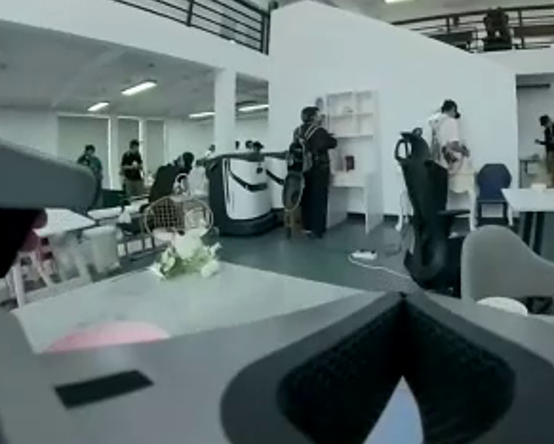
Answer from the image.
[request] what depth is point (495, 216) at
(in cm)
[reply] 274.6 cm
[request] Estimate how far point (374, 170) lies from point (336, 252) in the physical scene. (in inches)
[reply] 56.6 in
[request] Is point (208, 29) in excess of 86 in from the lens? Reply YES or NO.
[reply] YES
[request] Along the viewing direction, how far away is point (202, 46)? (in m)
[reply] 3.741 m
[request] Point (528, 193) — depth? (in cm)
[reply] 125.1 cm
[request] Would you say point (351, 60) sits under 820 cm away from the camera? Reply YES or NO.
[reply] YES
